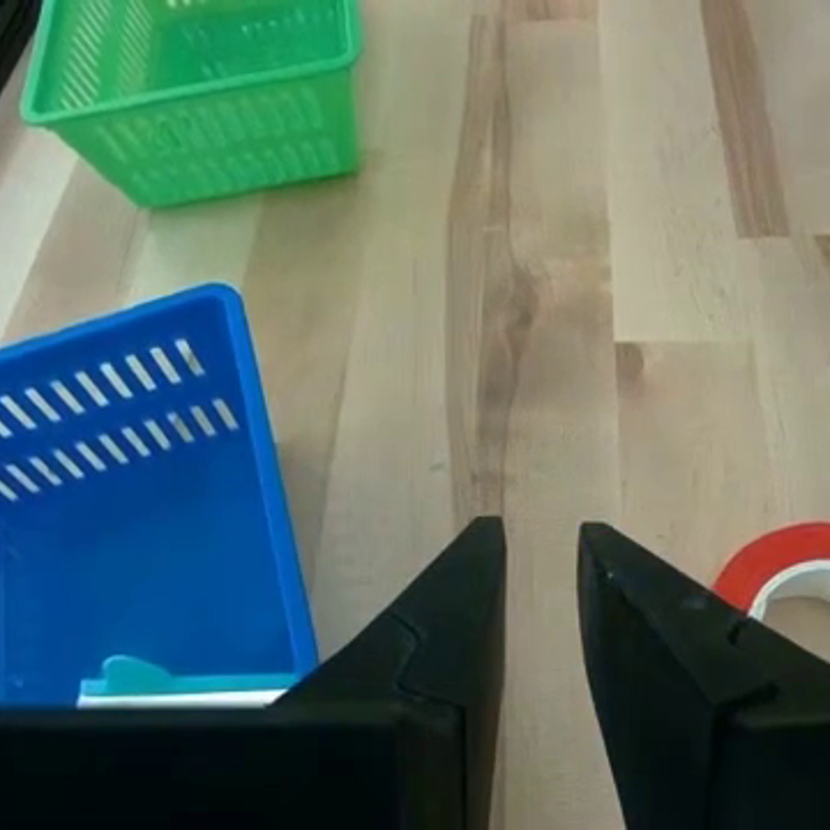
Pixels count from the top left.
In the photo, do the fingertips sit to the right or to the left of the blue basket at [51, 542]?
right
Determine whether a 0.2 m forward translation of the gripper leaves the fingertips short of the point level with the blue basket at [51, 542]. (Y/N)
N
